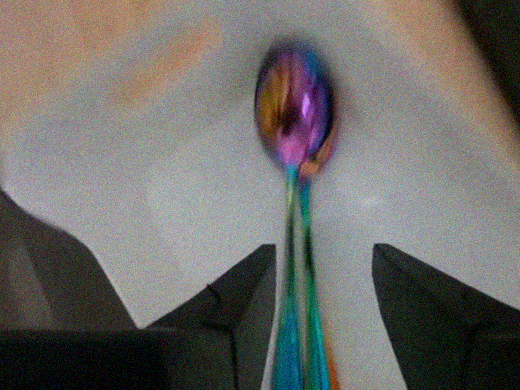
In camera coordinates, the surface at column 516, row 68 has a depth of 16 centimeters.
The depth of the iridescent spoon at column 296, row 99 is 16 centimeters.
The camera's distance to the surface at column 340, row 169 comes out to 18 centimeters.
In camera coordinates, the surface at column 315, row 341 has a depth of 17 centimeters.
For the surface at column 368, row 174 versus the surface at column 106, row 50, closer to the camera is the surface at column 368, row 174.
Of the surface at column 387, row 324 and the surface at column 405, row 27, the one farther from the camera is the surface at column 405, row 27.
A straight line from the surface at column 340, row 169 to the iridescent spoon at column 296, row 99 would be 5 centimeters long.
